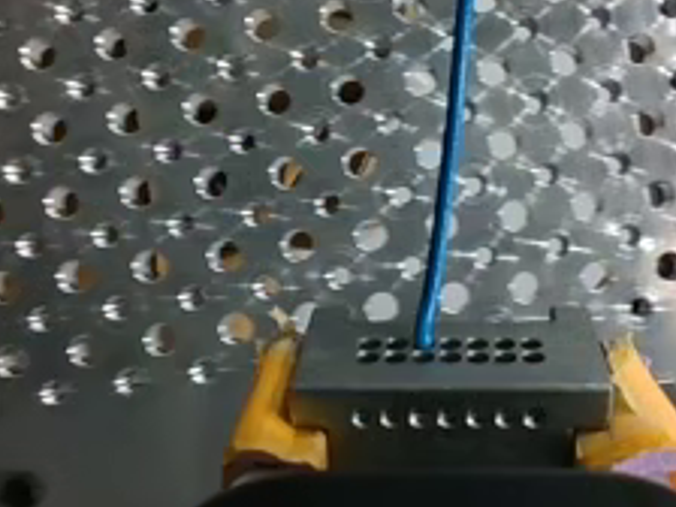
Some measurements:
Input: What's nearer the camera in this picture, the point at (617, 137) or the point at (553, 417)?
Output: point at (553, 417)
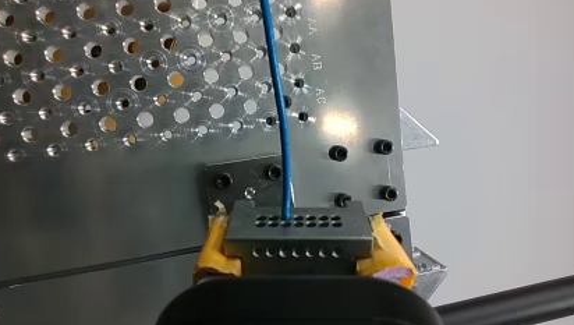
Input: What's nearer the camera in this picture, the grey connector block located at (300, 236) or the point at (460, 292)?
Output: grey connector block located at (300, 236)
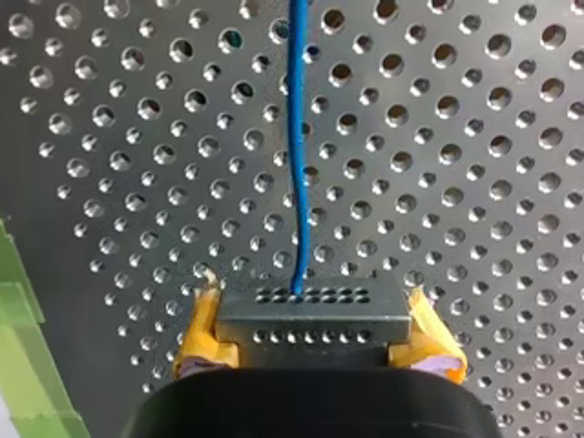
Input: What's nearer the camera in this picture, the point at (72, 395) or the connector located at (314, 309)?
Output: connector located at (314, 309)
